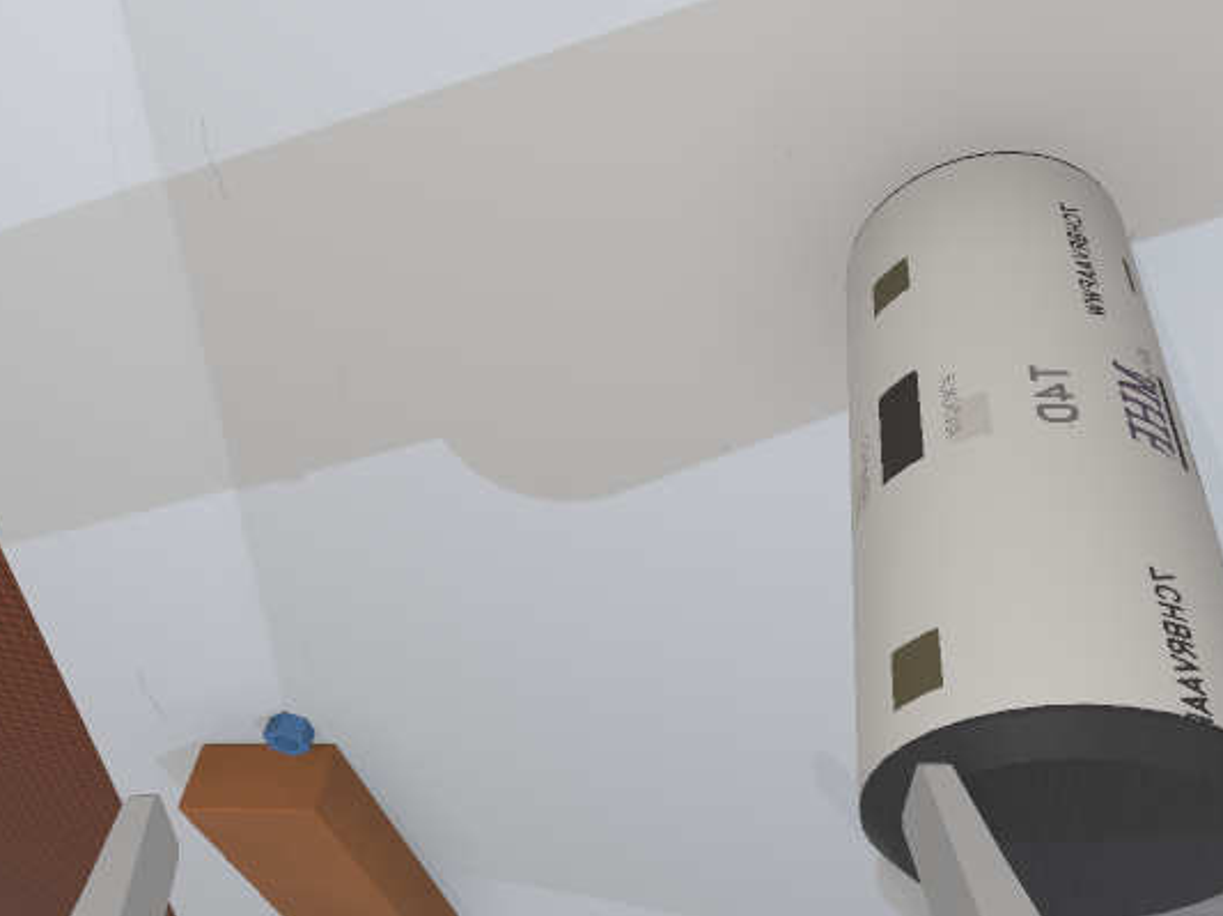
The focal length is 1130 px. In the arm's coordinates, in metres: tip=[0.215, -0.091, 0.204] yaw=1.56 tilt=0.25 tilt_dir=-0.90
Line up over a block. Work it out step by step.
Block: pixel (322, 855)
Spot straight below the gripper: (650, 182)
Error right in the picture ≈ -0.111 m
Error up in the picture ≈ -0.286 m
Picture right, in the arm's axes = (cos(yaw), sin(yaw)) = (cos(1.56), sin(1.56)) = (0.011, 1.000)
Picture up, in the arm's axes = (-sin(yaw), cos(yaw)) = (-1.000, 0.011)
Move = error right * picture right + error up * picture up = -0.111 * (0.011, 1.000) + (-0.286) * (-1.000, 0.011) = (0.285, -0.114) m
New position = tip + move = (0.215, -0.091) + (0.285, -0.114) = (0.500, -0.205) m
Length of the move = sqrt(0.285^2 + (-0.114)^2) = 0.307 m
Lined up before the move (within 0.02 m)? 0.307 >= 0.02, so no
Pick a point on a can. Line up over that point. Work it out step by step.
Can: pixel (1042, 554)
Spot straight below the gripper: (650, 182)
Error right in the picture ≈ 0.062 m
Error up in the picture ≈ 0.013 m, ignoring height (the point only appears below the landing spot because of the viewpoint)
Picture right, in the arm's axes = (cos(yaw), sin(yaw)) = (cos(1.56), sin(1.56)) = (0.011, 1.000)
Picture up, in the arm's axes = (-sin(yaw), cos(yaw)) = (-1.000, 0.011)
Move = error right * picture right + error up * picture up = 0.062 * (0.011, 1.000) + 0.013 * (-1.000, 0.011) = (-0.012, 0.062) m
New position = tip + move = (0.215, -0.091) + (-0.012, 0.062) = (0.203, -0.029) m
Length of the move = sqrt((-0.012)^2 + 0.062^2) = 0.063 m
Lined up before the move (within 0.02 m)? 0.063 >= 0.02, so no
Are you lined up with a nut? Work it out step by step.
Nut: pixel (290, 733)
Spot straight below the gripper: (650, 182)
Error right in the picture ≈ -0.120 m
Error up in the picture ≈ -0.233 m
Picture right, in the arm's axes = (cos(yaw), sin(yaw)) = (cos(1.56), sin(1.56)) = (0.011, 1.000)
Picture up, in the arm's axes = (-sin(yaw), cos(yaw)) = (-1.000, 0.011)
Move = error right * picture right + error up * picture up = -0.120 * (0.011, 1.000) + (-0.233) * (-1.000, 0.011) = (0.232, -0.123) m
New position = tip + move = (0.215, -0.091) + (0.232, -0.123) = (0.447, -0.214) m
Length of the move = sqrt(0.232^2 + (-0.123)^2) = 0.263 m
Lined up (within 0.02 m)? 0.263 >= 0.02, so no
